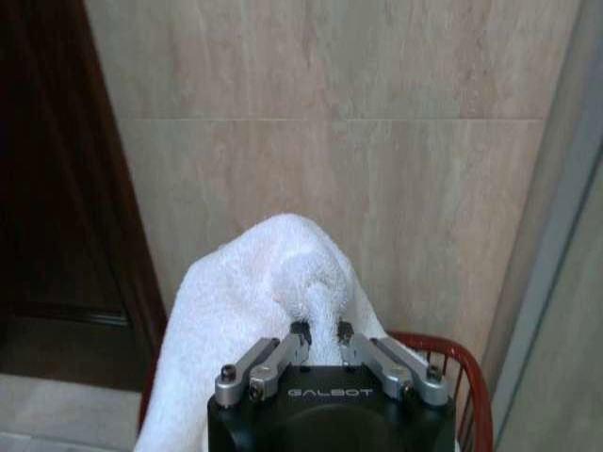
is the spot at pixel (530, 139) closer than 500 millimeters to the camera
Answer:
yes
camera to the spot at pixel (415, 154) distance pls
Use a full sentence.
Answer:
Along the camera's viewing axis, the spot at pixel (415, 154) is 327 millimeters out.
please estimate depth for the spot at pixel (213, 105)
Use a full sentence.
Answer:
The camera depth at the spot at pixel (213, 105) is 338 millimeters.
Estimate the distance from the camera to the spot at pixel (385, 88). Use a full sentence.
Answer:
The spot at pixel (385, 88) has a depth from the camera of 306 millimeters.
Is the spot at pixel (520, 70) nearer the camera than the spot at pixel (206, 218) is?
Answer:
yes
